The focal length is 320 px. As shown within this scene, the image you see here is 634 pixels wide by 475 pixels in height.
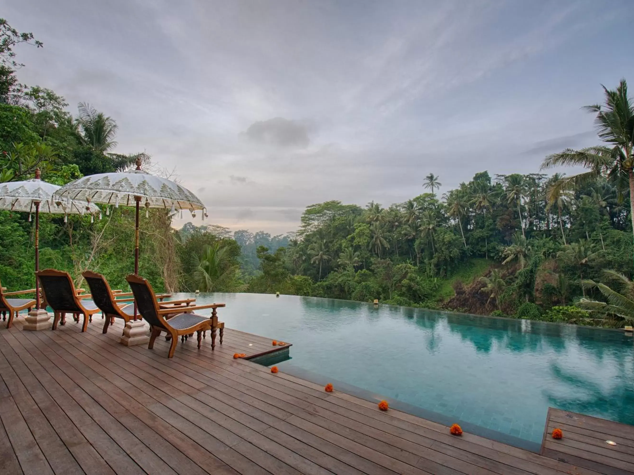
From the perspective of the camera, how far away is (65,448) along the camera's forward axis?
1644mm

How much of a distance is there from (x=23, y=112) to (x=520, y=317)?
2354cm

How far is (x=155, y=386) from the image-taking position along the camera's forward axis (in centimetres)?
252

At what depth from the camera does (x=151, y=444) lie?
1.73 metres

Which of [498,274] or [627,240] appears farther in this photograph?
[498,274]

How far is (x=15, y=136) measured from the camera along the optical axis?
8640mm

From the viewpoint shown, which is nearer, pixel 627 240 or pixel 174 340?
pixel 174 340

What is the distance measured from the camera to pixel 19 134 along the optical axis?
28.3 ft

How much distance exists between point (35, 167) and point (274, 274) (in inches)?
650

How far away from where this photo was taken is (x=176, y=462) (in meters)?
1.59

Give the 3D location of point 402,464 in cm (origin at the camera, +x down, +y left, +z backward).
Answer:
(116, -44, -166)

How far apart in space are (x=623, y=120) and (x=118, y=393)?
12.3 m

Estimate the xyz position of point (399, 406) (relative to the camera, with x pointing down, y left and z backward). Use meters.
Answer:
(1.40, -0.68, -2.69)

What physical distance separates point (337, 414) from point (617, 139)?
11284 mm

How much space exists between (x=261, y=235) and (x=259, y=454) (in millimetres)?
57980

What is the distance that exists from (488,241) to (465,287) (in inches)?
230

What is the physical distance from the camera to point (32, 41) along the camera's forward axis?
430 inches

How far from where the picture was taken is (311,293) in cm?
2412

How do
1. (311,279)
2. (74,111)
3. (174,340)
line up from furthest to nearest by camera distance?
1. (311,279)
2. (74,111)
3. (174,340)

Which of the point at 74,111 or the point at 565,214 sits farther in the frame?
the point at 565,214

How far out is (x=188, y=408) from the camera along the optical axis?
2.20 m

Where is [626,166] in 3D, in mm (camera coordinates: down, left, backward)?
(-1937, -8485, -9127)

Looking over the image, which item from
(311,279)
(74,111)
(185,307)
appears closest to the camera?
(185,307)
